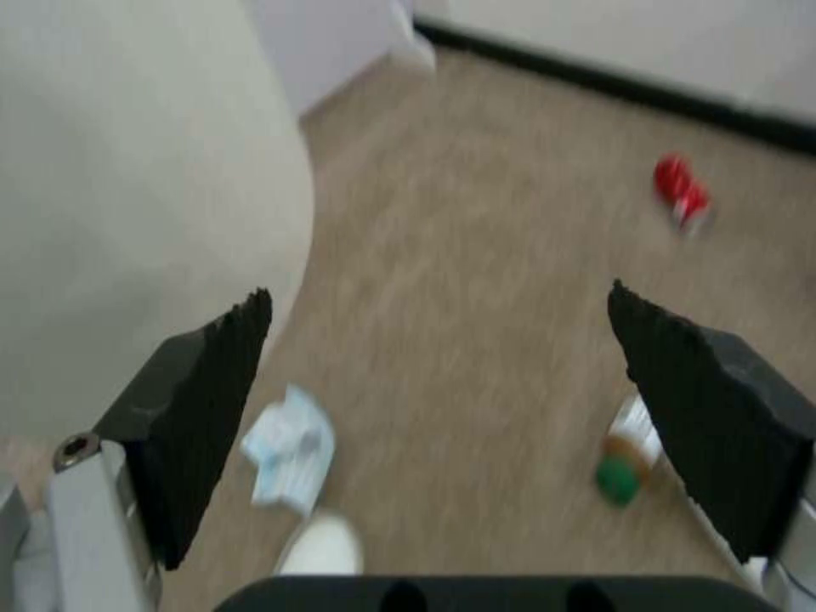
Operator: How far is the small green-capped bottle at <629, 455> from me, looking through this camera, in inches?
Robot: 17.7
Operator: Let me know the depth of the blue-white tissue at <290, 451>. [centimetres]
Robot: 50.8
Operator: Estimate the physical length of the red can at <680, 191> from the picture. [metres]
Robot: 0.120
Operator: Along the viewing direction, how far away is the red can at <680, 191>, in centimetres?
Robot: 72.0
